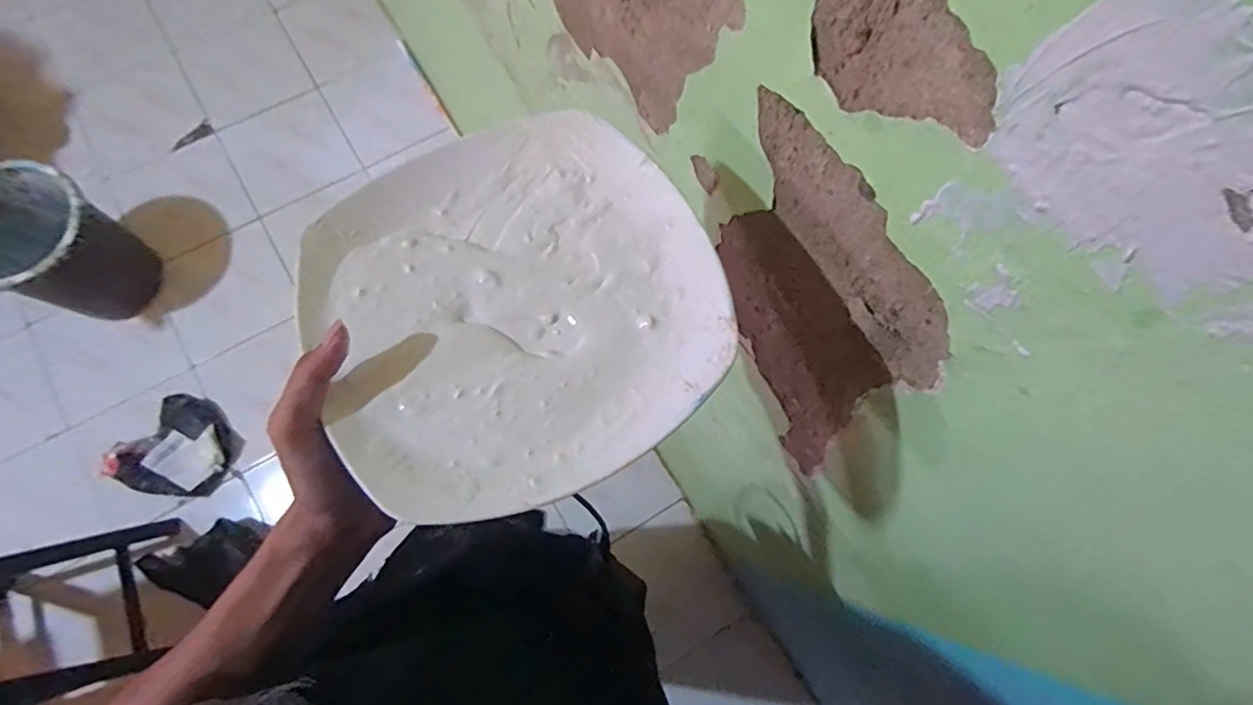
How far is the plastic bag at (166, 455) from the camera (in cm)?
142.8
